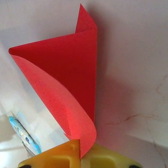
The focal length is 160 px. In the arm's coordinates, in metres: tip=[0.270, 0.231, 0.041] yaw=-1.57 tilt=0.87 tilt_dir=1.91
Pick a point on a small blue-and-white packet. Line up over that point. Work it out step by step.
Small blue-and-white packet: at (24, 135)
Going straight down, the gripper lands at: (114, 119)
Gap right in the picture ≈ -0.256 m
Gap up in the picture ≈ -0.304 m
Picture right, in the arm's axes = (cos(yaw), sin(yaw)) = (cos(-1.57), sin(-1.57)) = (0.001, -1.000)
Picture up, in the arm's axes = (-sin(yaw), cos(yaw)) = (1.000, 0.001)
Move = gap right · picture right + gap up · picture up = -0.256 · (0.001, -1.000) + (-0.304) · (1.000, 0.001) = (-0.304, 0.256) m
Target = tip + move = (0.270, 0.231) + (-0.304, 0.256) = (-0.034, 0.487) m
Distance to move = √((-0.304)² + 0.256²) = 0.397 m
Already lined up (within 0.02 m)? 0.397 ≥ 0.02, so no
